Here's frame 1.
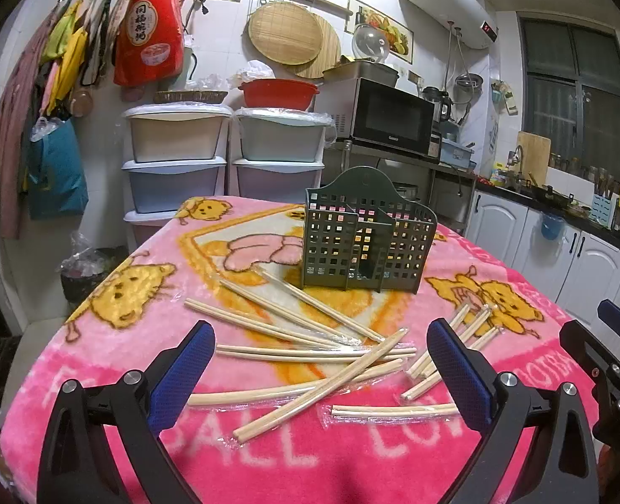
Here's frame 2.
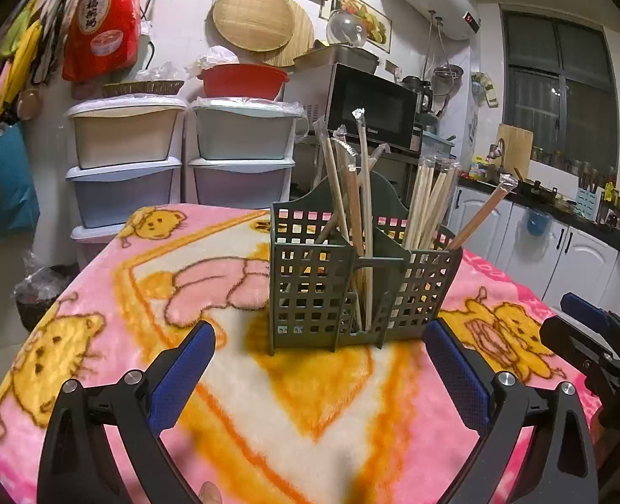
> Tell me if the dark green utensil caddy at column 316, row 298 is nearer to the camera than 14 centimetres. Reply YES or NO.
NO
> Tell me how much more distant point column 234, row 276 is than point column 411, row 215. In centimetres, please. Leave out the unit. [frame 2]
7.9
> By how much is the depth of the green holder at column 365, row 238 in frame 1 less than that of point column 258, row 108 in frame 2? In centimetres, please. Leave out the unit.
28.2
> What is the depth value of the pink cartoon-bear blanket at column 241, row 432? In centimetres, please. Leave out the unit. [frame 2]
14.3
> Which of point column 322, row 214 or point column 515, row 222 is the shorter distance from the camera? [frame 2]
point column 322, row 214
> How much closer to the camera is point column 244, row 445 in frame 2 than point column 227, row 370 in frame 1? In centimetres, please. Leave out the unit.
6.6
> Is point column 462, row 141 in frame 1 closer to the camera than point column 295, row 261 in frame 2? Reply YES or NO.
NO
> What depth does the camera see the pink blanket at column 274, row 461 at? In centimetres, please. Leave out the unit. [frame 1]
12.8
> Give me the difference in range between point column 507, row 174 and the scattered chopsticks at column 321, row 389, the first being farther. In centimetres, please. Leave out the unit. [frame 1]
139.6
